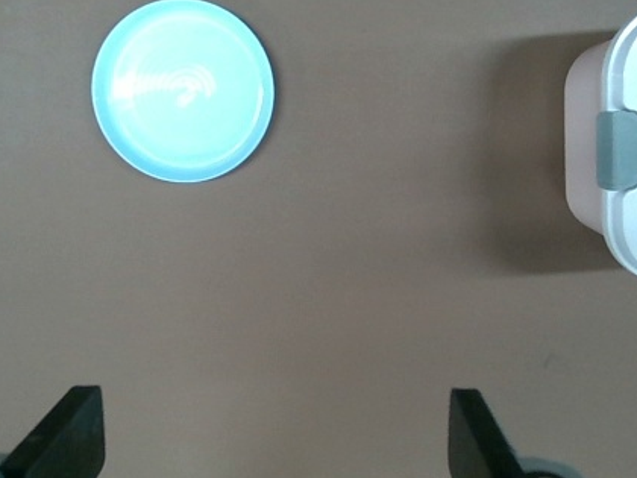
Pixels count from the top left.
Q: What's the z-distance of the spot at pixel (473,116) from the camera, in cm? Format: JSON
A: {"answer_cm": 62.2}
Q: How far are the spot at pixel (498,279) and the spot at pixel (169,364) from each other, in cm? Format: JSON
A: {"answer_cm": 38.1}
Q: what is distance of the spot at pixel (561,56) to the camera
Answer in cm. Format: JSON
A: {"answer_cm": 61.2}
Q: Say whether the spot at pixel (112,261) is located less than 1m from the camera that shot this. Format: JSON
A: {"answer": true}
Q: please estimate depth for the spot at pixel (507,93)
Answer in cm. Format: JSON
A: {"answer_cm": 61.8}
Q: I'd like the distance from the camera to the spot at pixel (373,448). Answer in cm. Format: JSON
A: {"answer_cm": 70.1}
